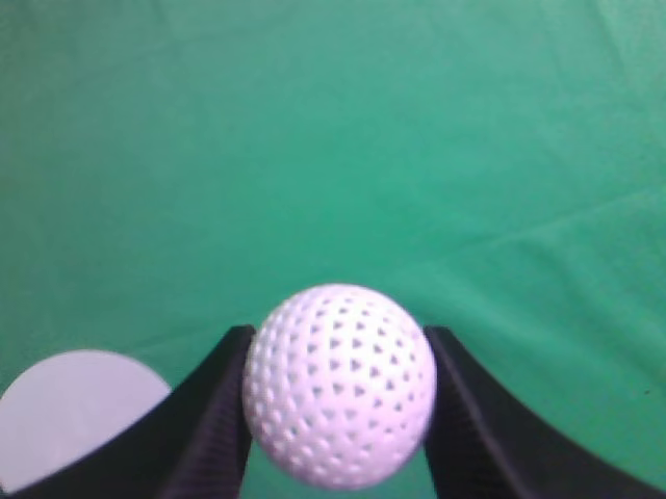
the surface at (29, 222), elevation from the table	0 mm
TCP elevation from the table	172 mm
